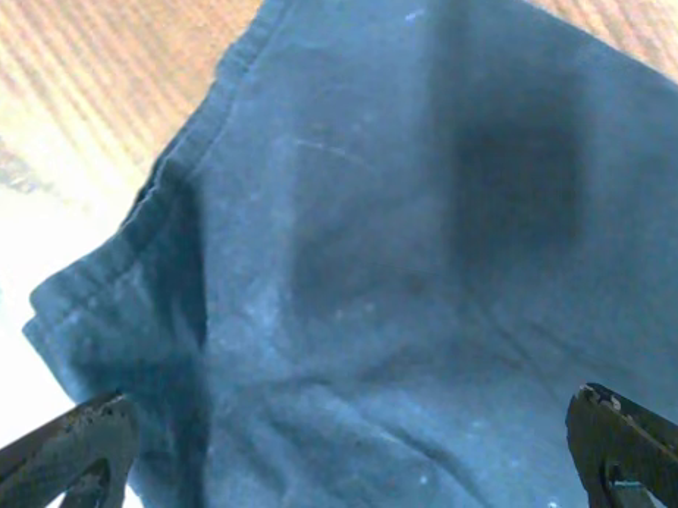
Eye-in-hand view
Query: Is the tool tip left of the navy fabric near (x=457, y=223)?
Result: yep
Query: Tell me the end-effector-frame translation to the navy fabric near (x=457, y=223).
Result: 5.0 cm to the right, 2.0 cm down and 14.1 cm forward
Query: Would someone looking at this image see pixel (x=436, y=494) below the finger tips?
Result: yep
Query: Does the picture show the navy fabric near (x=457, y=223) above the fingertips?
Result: yep
